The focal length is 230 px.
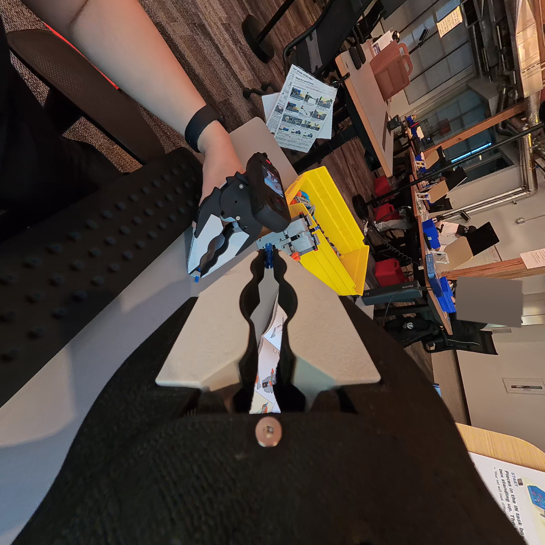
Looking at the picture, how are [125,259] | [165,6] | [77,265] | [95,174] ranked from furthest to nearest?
[165,6] > [95,174] > [125,259] > [77,265]

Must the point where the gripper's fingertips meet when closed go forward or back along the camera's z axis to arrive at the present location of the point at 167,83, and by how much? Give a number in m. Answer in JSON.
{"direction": "forward", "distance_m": 0.127}

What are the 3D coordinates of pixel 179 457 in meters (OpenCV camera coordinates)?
(-0.019, 0.038, 0.046)

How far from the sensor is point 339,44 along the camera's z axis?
4.653ft

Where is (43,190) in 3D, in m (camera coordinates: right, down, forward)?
(-0.241, -0.086, 0.241)

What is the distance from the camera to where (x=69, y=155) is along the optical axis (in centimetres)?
37.0

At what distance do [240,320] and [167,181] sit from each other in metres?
0.331

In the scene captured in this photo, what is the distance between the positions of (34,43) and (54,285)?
1.398 ft

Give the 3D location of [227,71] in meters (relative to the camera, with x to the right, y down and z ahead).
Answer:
(-0.355, -1.574, 1.792)

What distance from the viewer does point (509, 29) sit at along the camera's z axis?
4.362m

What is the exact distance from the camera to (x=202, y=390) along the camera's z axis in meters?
0.063

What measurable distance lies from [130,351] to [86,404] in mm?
59

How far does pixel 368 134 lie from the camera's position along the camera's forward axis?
141.8 centimetres

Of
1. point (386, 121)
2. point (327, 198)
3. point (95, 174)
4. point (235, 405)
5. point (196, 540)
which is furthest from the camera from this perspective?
point (386, 121)

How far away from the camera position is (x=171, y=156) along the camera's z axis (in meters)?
0.359

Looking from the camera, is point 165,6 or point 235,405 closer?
point 235,405

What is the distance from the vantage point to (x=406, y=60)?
2052mm

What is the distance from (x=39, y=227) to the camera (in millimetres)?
224

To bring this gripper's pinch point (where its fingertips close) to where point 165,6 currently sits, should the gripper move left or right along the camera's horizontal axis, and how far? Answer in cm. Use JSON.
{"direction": "left", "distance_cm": 68.6}

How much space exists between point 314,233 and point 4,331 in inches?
16.06

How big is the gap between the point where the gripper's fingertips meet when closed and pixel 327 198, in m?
0.552

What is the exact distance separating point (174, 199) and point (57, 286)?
7.14 inches

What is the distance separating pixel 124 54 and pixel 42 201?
18.7 centimetres

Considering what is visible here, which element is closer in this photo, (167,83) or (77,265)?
(77,265)

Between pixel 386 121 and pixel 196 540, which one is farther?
pixel 386 121

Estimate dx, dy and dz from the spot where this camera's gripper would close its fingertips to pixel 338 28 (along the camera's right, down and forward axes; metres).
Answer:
(0.416, -1.523, 1.288)

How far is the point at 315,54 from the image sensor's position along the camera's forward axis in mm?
1628
